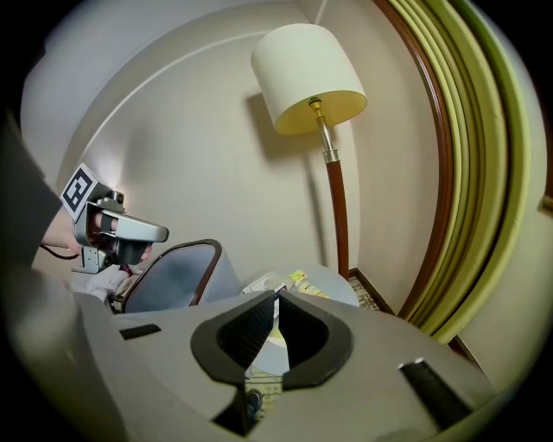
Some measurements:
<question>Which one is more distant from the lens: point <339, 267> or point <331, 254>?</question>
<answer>point <331, 254></answer>
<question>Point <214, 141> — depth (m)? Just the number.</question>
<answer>0.671</answer>
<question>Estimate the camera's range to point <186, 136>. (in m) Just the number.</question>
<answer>0.637</answer>
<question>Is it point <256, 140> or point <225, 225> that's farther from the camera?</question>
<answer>point <225, 225></answer>
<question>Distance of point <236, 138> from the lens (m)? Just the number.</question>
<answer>0.678</answer>
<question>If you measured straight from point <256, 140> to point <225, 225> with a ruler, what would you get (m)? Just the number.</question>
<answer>0.590</answer>
